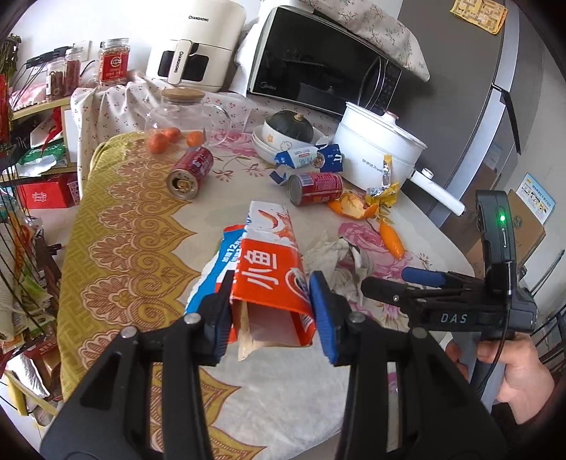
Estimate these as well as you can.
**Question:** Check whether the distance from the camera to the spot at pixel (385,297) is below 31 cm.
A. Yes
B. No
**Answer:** A

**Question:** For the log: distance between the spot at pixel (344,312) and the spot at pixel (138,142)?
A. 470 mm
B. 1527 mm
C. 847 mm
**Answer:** A

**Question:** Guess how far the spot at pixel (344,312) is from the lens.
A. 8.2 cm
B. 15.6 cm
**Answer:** A

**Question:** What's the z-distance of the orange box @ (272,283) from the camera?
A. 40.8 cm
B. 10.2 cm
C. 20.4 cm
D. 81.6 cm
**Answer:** B

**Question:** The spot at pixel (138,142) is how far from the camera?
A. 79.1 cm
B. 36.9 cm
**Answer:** B

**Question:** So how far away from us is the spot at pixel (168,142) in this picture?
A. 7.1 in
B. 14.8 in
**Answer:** B

